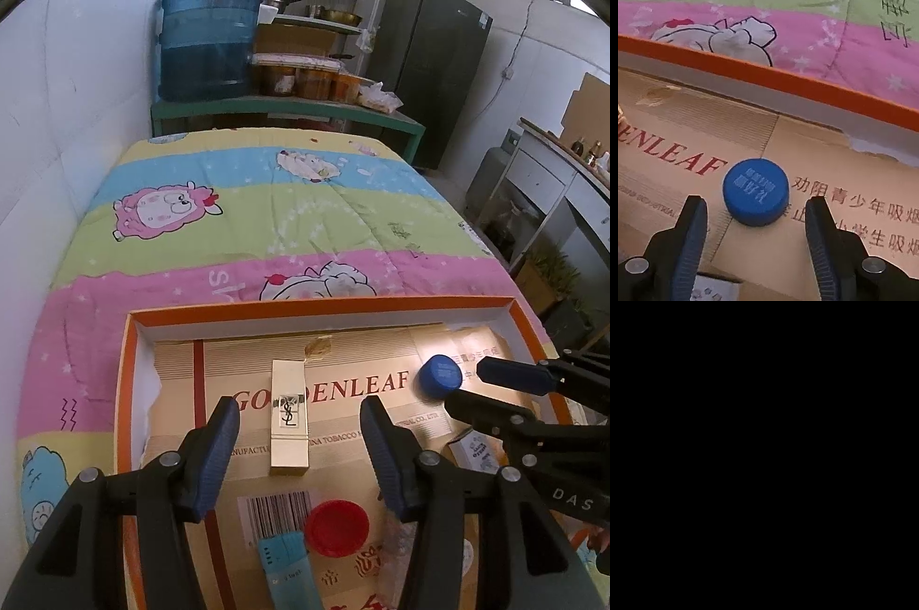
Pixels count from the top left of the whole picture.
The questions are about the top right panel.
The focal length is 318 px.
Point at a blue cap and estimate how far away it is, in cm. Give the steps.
Location: (755, 185)
Edge pixels: (755, 158), (755, 226)
Size in the image = 226 − 158 = 68 px
True size ≈ 3.0 cm
Distance = focal length × true size ÷ size in the image = 318 × 3.0 ÷ 68 = 14.0 cm
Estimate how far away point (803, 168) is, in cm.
15.1
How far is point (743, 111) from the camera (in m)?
0.171
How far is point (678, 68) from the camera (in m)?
0.173
